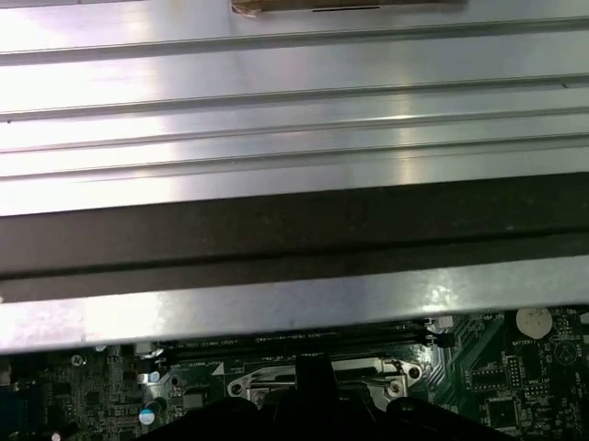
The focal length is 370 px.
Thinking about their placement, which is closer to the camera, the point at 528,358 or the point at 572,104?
the point at 528,358

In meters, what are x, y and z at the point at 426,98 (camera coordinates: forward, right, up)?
(0.234, 0.085, 0.082)

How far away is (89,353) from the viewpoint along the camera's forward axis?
0.19 m

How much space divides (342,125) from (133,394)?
0.20 m

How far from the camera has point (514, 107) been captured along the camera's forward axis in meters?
0.23

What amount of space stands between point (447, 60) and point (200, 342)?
0.751ft

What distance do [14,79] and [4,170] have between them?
0.06 metres

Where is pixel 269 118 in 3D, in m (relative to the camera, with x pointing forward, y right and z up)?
(0.229, -0.016, 0.067)

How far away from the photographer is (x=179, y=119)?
22.7 centimetres

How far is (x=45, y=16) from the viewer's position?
0.749 ft

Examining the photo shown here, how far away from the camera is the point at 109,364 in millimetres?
190

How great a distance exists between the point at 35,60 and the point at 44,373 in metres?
0.19

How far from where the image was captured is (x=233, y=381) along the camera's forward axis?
189mm

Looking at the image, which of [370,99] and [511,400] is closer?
[511,400]

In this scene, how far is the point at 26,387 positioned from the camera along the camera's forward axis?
18.6 centimetres

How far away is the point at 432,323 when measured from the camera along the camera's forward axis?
0.18 m

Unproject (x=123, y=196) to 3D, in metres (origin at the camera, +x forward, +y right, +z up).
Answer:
(0.224, -0.106, 0.018)

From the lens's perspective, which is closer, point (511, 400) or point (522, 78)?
point (511, 400)

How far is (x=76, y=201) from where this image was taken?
0.731ft

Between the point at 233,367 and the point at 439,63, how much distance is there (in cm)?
22.3

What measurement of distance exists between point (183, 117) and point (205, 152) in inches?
1.06
